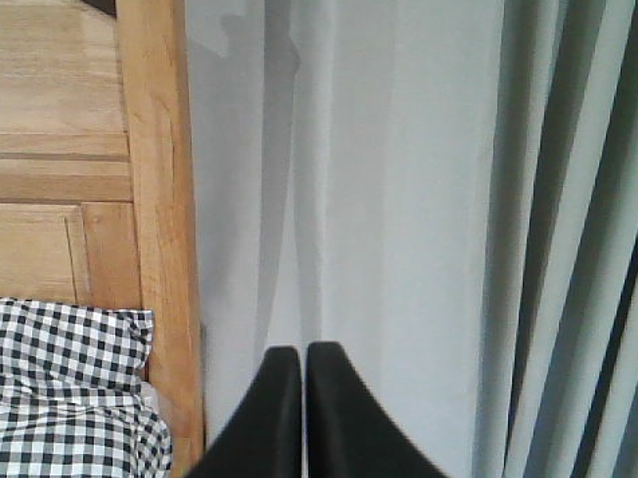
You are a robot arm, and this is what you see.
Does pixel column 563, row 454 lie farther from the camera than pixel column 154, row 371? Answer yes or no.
yes

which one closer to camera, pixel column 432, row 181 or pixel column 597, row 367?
pixel column 432, row 181

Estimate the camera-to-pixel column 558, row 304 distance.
around 107.0 centimetres

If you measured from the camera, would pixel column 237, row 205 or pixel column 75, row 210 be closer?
pixel column 75, row 210

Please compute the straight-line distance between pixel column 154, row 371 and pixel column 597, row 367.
around 71.5 centimetres

